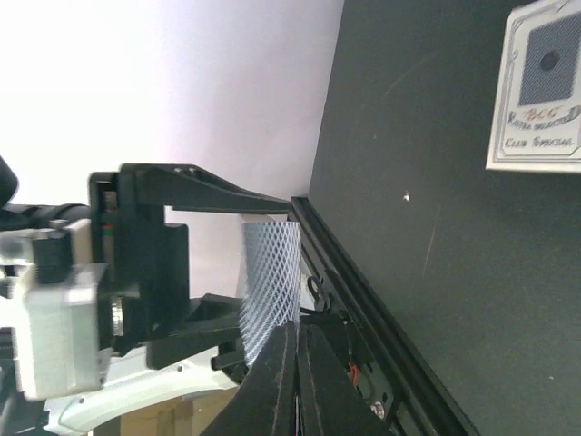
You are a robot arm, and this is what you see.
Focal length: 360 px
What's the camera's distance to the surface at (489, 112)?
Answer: around 0.238 metres
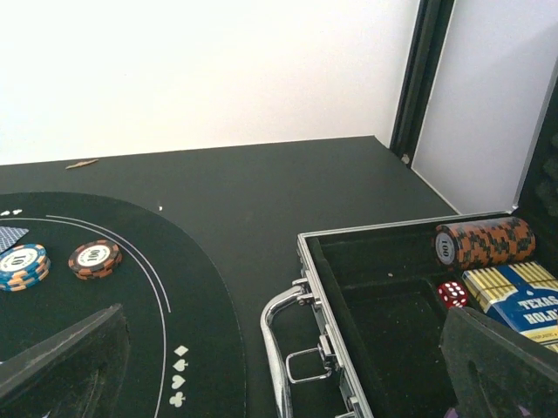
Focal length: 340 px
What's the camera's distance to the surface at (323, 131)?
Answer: around 0.515 metres
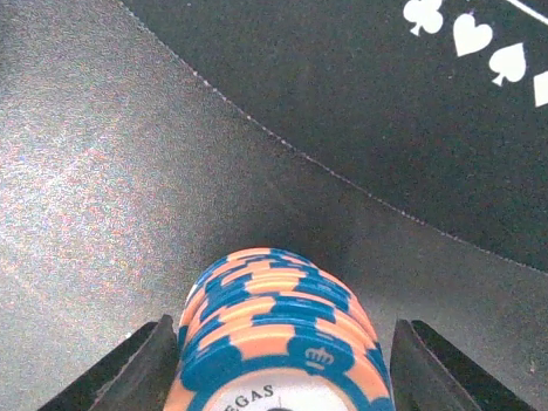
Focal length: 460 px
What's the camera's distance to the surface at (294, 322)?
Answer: around 0.079 metres
